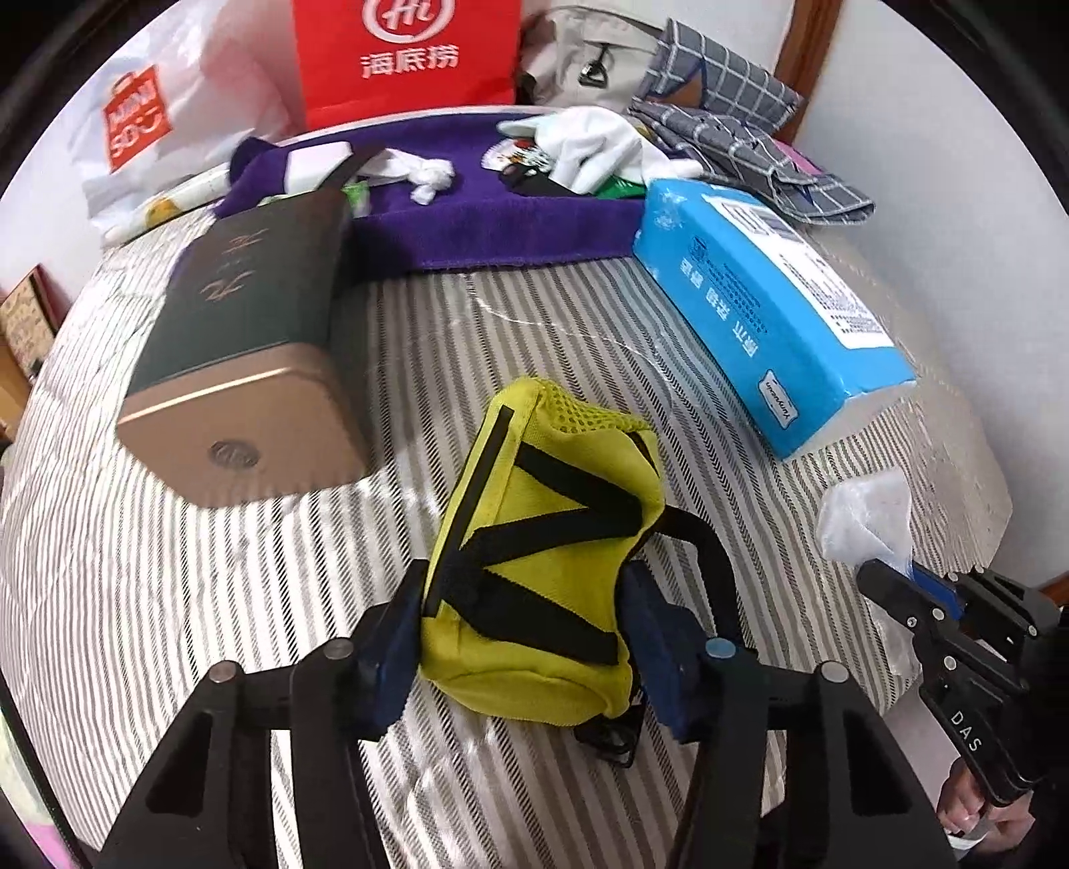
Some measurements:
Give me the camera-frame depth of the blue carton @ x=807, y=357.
approximately 128 mm
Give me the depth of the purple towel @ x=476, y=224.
approximately 180 mm
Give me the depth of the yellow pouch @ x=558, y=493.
approximately 113 mm
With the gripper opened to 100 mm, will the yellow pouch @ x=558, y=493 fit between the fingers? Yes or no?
yes
